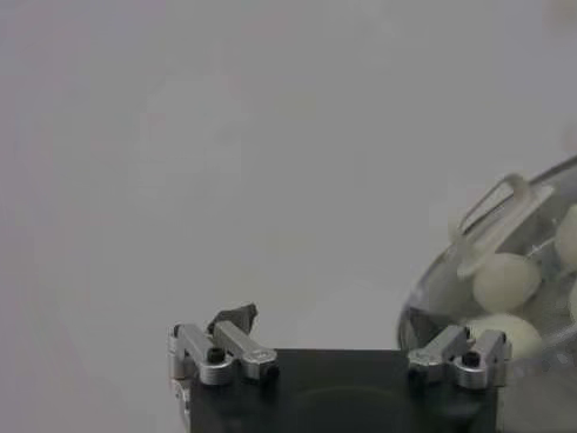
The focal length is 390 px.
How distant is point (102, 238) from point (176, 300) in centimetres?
16.3

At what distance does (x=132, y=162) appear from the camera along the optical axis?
2.215ft

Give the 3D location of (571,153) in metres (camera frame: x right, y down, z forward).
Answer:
(0.496, -0.110, 0.636)

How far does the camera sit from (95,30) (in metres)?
0.69

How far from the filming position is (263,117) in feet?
2.20

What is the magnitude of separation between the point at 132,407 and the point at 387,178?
1.889ft

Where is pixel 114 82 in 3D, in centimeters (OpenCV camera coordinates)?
(-29.6, -22.8, 68.2)

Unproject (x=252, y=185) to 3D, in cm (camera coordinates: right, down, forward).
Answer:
(-6.1, -5.3, 66.7)

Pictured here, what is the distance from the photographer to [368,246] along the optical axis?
656 mm

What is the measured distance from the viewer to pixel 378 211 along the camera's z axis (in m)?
0.66

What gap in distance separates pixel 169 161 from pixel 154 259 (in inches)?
6.56

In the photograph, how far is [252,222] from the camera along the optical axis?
2.180 feet

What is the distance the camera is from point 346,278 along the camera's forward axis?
2.149 ft

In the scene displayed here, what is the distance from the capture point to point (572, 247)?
38.4cm

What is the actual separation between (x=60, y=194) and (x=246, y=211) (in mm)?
313

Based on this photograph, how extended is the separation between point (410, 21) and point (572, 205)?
434 millimetres

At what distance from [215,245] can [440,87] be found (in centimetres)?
46.8

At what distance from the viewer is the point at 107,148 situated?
2.223 feet
